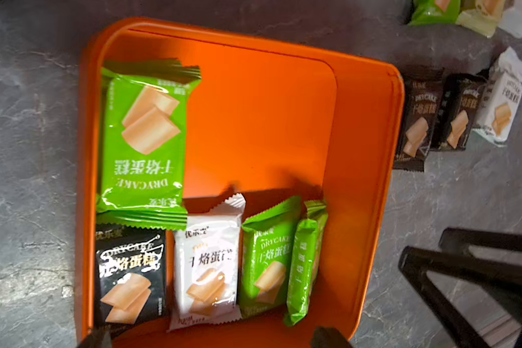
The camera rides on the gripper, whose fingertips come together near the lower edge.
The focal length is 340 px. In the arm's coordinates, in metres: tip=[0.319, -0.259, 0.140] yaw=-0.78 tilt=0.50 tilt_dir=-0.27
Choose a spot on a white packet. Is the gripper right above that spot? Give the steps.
White packet: pixel (208, 243)
Spot straight below the gripper: (134, 215)
Gap right in the image ~ 0.050 m
Gap up in the image ~ -0.034 m
Image right, in the arm's axes = (cos(yaw), sin(yaw)) = (cos(-0.78), sin(-0.78)) = (0.711, -0.703)
Image up, in the arm's axes = (-sin(yaw), cos(yaw)) = (0.703, 0.711)
Move = gap right * image right + gap up * image up = 0.050 * (0.711, -0.703) + (-0.034) * (0.703, 0.711) = (0.012, -0.059) m
Goal = tip + move = (0.319, -0.259) + (0.012, -0.059) = (0.331, -0.318) m
Distance to move = sqrt(0.012**2 + (-0.059)**2) = 0.060 m
Lined up (within 0.02 m)? 0.060 >= 0.02, so no
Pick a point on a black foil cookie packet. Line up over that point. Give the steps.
Black foil cookie packet: pixel (131, 250)
Spot straight below the gripper: (134, 215)
Gap right in the image ~ 0.001 m
Gap up in the image ~ -0.025 m
Image right, in the arm's axes = (cos(yaw), sin(yaw)) = (cos(-0.78), sin(-0.78)) = (0.711, -0.703)
Image up, in the arm's axes = (-sin(yaw), cos(yaw)) = (0.703, 0.711)
Move = gap right * image right + gap up * image up = 0.001 * (0.711, -0.703) + (-0.025) * (0.703, 0.711) = (-0.017, -0.018) m
Goal = tip + move = (0.319, -0.259) + (-0.017, -0.018) = (0.302, -0.277) m
Distance to move = sqrt((-0.017)**2 + (-0.018)**2) = 0.025 m
Lined up to begin with (within 0.02 m)? 0.025 >= 0.02, so no
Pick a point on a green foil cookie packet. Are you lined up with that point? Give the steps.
Green foil cookie packet: pixel (147, 90)
Spot straight below the gripper: (134, 215)
Gap right in the image ~ 0.010 m
Gap up in the image ~ 0.061 m
Image right, in the arm's axes = (cos(yaw), sin(yaw)) = (cos(-0.78), sin(-0.78)) = (0.711, -0.703)
Image up, in the arm's axes = (-sin(yaw), cos(yaw)) = (0.703, 0.711)
Move = gap right * image right + gap up * image up = 0.010 * (0.711, -0.703) + 0.061 * (0.703, 0.711) = (0.050, 0.036) m
Goal = tip + move = (0.319, -0.259) + (0.050, 0.036) = (0.369, -0.223) m
Distance to move = sqrt(0.050**2 + 0.036**2) = 0.062 m
Lined up (within 0.02 m)? 0.062 >= 0.02, so no
